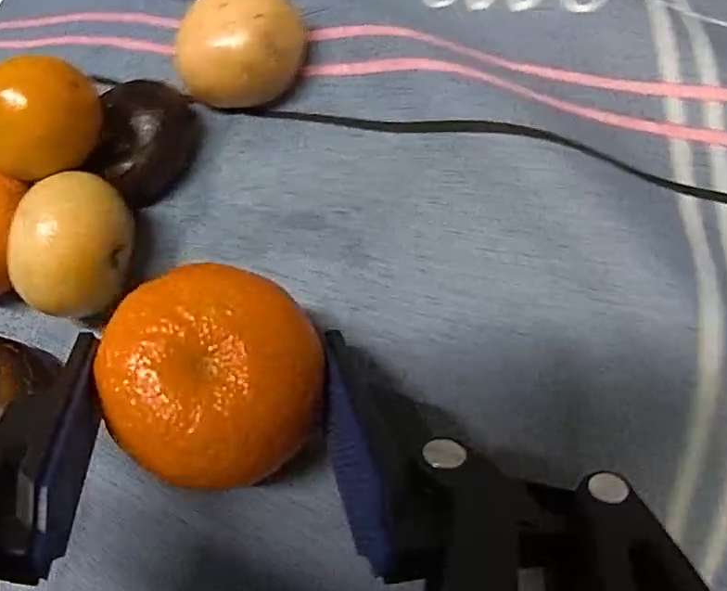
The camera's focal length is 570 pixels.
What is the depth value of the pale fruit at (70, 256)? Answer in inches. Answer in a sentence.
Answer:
It's about 4.9in away.
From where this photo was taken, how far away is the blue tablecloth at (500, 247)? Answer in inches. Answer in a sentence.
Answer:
That's 5.6in.
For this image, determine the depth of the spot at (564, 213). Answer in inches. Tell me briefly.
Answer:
About 5.6in from the camera.
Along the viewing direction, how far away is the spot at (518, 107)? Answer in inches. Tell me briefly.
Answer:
About 6.1in.
